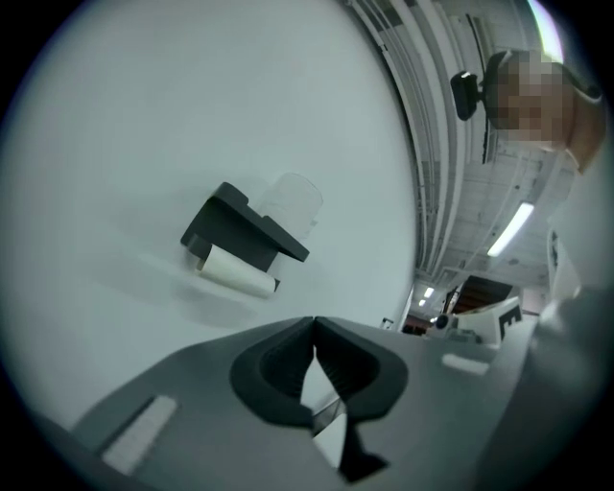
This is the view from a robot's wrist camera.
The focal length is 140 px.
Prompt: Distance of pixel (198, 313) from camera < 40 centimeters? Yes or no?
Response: Yes.

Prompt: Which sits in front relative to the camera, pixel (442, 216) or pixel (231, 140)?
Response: Pixel (231, 140).

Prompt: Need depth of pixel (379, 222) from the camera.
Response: Roughly 61.8 centimeters.

